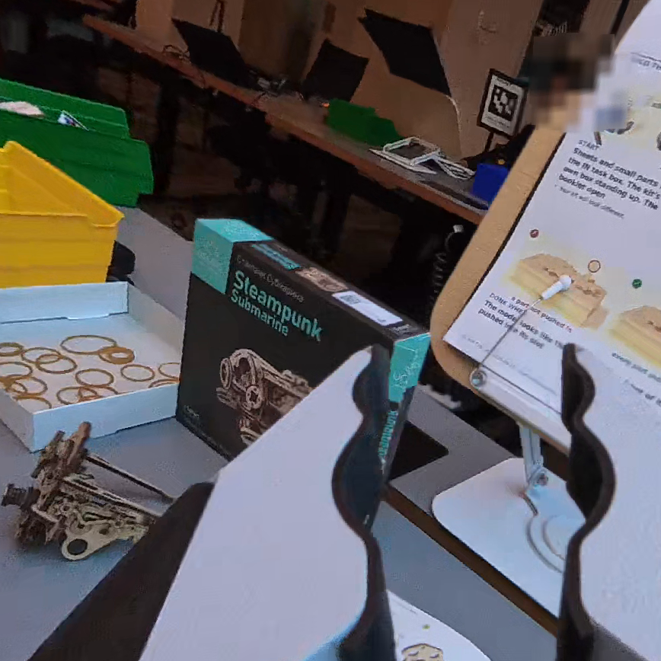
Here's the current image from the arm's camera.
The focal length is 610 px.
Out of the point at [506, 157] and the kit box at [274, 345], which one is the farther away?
The point at [506, 157]
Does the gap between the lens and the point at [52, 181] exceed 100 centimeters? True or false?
False
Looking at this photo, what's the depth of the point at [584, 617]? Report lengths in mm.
Approx. 63 millimeters
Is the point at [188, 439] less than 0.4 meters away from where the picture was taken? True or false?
False
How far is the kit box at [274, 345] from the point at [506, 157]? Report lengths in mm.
Approx. 2353 millimeters
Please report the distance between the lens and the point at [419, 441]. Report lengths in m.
Approx. 0.592 meters
